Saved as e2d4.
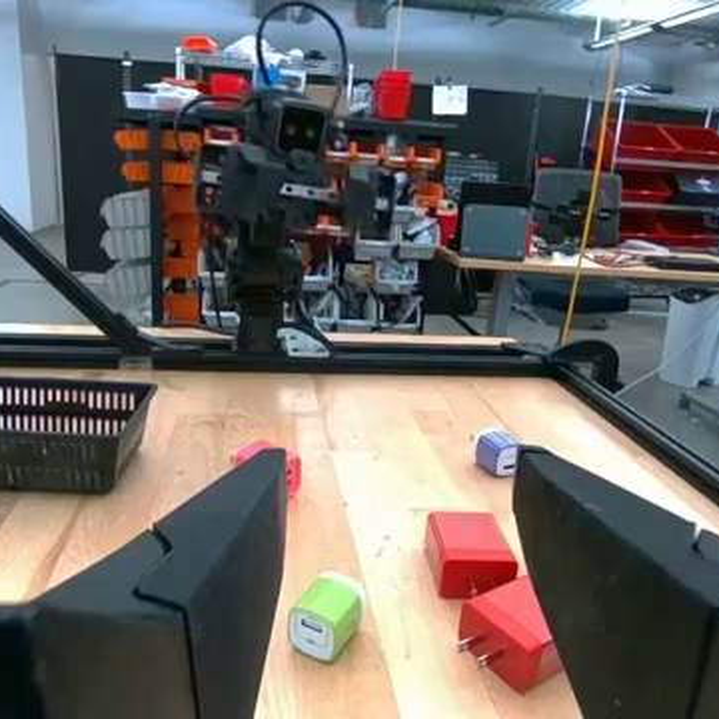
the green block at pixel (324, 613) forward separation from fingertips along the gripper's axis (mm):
165
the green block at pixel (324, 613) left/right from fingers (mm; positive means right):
-18
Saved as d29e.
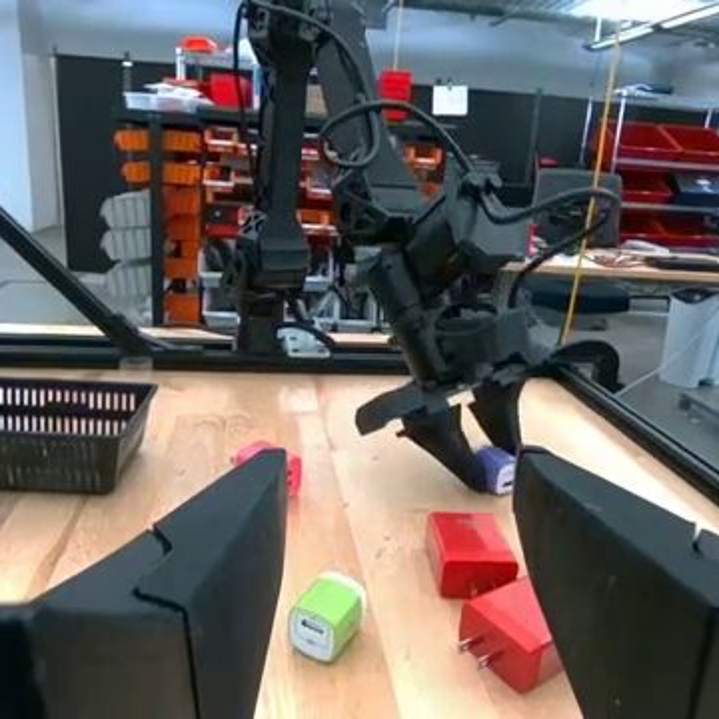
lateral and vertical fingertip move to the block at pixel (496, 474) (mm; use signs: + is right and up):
+115, -207
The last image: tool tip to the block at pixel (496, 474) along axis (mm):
355
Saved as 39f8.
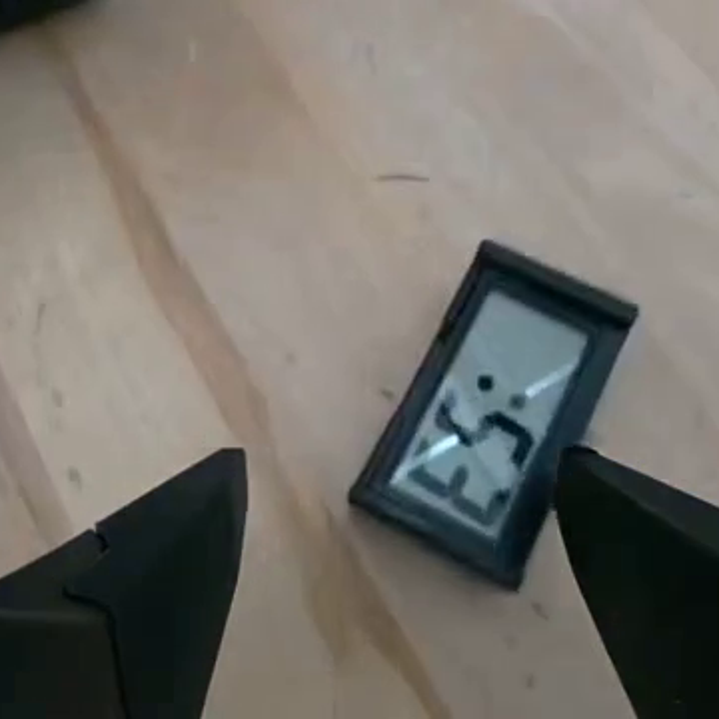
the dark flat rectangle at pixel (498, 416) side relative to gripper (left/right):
right
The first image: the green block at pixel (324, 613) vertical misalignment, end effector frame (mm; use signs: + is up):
-177
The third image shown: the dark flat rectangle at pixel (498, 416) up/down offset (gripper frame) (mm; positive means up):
+2
